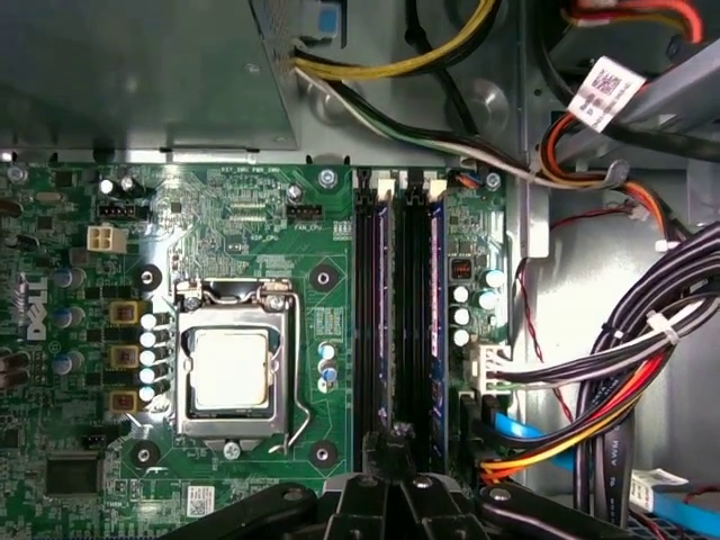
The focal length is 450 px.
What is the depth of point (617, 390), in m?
0.145
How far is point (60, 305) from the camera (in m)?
0.189
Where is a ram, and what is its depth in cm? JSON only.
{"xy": [380, 304], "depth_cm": 18.9}
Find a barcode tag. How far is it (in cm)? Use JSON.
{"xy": [605, 89], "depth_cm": 12.4}
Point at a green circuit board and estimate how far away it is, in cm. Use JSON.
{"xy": [242, 235], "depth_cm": 19.3}
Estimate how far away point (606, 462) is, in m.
0.143
